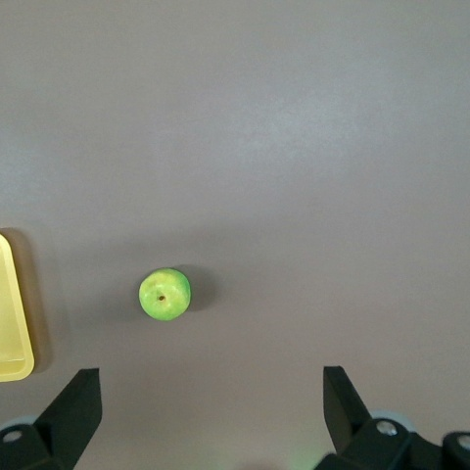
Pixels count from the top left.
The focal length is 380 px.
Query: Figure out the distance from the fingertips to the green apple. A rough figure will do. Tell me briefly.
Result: 42 cm, roughly.
